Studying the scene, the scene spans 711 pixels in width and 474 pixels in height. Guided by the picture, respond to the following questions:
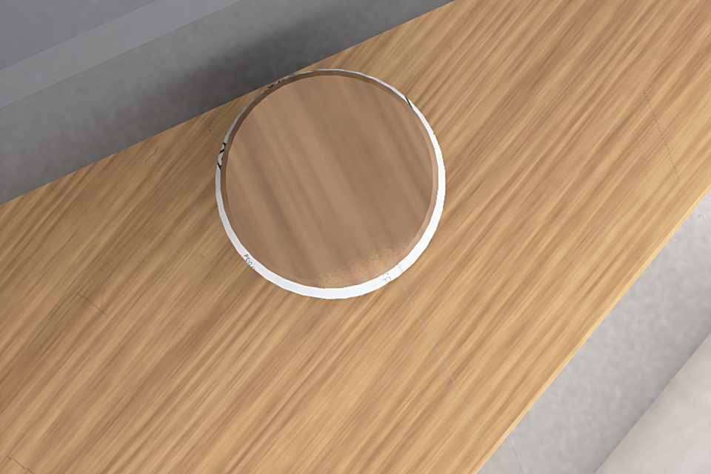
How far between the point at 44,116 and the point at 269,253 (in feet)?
0.275

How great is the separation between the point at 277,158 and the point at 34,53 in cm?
15.5

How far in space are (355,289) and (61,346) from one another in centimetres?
14.9

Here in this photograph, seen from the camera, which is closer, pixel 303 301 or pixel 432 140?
pixel 432 140

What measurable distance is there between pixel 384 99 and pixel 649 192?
15.4 centimetres

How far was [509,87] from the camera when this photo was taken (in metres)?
0.624

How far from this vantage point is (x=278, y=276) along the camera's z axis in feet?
1.737

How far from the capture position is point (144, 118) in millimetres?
574

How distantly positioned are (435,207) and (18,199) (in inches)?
7.56

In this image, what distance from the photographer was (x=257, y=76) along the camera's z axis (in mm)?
594

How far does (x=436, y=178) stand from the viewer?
51.5cm

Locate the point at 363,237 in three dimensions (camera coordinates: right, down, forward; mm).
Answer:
(3, 0, 513)

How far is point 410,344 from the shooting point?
2.034 feet

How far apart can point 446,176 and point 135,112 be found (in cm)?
13.4

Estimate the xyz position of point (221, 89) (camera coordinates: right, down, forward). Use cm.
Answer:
(-5.0, -5.5, 58.7)

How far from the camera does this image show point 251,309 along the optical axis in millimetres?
621

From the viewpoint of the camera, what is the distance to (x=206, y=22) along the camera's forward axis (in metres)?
0.463

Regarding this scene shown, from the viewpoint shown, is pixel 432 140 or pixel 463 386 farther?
pixel 463 386

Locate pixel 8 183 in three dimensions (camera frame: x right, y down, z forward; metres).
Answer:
(-0.128, -0.020, 0.581)

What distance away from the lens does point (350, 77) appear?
0.515 meters

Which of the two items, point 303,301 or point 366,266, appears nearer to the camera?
point 366,266
